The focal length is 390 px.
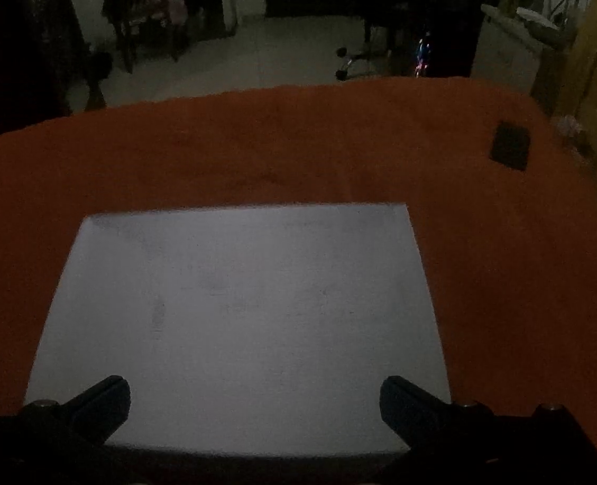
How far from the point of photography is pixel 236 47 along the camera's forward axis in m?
2.39

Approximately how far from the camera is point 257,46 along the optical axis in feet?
7.83

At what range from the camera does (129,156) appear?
2.047 ft

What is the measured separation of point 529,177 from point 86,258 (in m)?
0.67

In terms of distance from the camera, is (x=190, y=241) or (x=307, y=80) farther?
(x=307, y=80)

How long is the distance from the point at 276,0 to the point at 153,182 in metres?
2.76

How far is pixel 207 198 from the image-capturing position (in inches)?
21.24

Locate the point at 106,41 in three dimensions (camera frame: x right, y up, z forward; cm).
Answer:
(-127.1, 145.4, 224.2)

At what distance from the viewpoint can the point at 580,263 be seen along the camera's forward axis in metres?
0.47

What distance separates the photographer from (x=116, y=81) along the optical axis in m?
2.19

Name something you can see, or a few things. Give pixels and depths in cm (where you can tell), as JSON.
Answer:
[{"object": "wooden chair", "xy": [138, 0], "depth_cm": 215.1}, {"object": "board", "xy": [241, 317]}]

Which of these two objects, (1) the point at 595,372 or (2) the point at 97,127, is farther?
(2) the point at 97,127

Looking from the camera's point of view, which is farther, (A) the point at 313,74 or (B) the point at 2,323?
(A) the point at 313,74

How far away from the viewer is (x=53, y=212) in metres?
0.54

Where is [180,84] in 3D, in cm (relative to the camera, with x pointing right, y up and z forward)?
(-63.8, 91.0, 203.1)

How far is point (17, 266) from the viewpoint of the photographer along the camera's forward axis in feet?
1.51

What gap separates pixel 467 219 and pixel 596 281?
0.22 m

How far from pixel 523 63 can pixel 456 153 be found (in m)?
0.59
